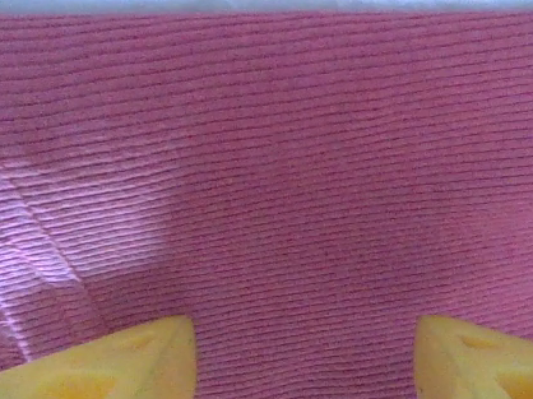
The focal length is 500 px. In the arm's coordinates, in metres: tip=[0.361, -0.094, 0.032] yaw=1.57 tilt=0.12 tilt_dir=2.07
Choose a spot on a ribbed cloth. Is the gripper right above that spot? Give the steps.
Ribbed cloth: pixel (304, 182)
Spot straight below the gripper: (298, 301)
Gap right in the picture: about 0.002 m
Gap up in the picture: about 0.028 m
Picture right, in the arm's axes = (cos(yaw), sin(yaw)) = (cos(1.57), sin(1.57)) = (0.001, 1.000)
Picture up, in the arm's axes = (-sin(yaw), cos(yaw)) = (-1.000, 0.001)
Move = gap right * picture right + gap up * picture up = 0.002 * (0.001, 1.000) + 0.028 * (-1.000, 0.001) = (-0.028, 0.002) m
Goal = tip + move = (0.361, -0.094) + (-0.028, 0.002) = (0.333, -0.092) m
Distance to move = sqrt((-0.028)^2 + 0.002^2) = 0.028 m
Lined up (within 0.02 m)? 0.028 >= 0.02, so no
